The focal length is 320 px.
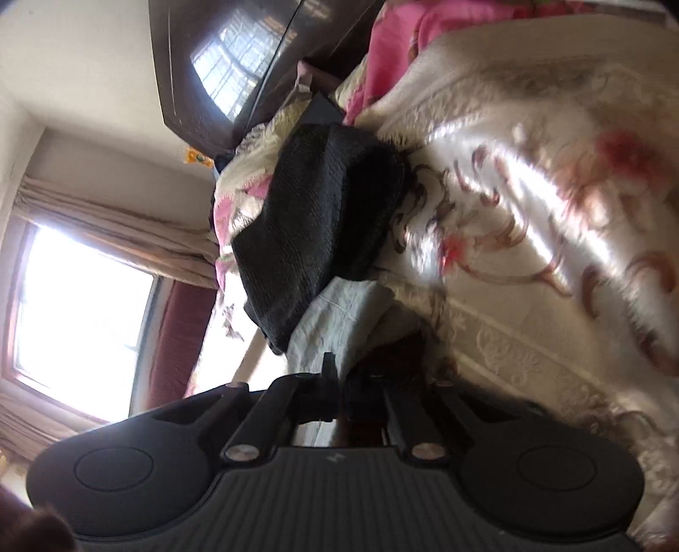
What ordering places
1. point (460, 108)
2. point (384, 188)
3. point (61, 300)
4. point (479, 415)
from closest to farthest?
point (479, 415) → point (460, 108) → point (384, 188) → point (61, 300)

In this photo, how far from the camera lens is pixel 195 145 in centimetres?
121.3

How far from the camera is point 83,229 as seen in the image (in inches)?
67.67

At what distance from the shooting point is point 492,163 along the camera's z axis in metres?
0.108

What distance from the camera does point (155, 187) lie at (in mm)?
1952

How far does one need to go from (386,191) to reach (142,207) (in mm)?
2282

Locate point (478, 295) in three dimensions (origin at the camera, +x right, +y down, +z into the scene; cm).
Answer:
(5.5, 0.3, 11.3)

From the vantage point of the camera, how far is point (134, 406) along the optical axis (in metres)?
2.002

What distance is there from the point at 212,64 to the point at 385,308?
2.811 feet

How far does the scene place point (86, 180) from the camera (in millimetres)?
1732

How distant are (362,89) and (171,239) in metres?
2.017

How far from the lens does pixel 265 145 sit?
0.632 metres

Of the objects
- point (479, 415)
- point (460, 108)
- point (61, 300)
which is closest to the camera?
point (479, 415)

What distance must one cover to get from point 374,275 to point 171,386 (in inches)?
89.58

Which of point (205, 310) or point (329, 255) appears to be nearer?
point (329, 255)

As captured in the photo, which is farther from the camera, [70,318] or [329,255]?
[70,318]

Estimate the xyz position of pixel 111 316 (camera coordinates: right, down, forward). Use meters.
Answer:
(-1.751, 0.227, 2.032)

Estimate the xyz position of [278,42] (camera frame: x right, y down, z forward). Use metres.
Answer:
(-0.117, -0.511, 0.507)

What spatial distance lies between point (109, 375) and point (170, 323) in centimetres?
81.0

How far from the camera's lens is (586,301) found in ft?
0.232

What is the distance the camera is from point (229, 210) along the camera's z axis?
769 mm

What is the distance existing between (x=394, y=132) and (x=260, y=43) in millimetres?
568

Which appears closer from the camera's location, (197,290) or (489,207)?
(489,207)
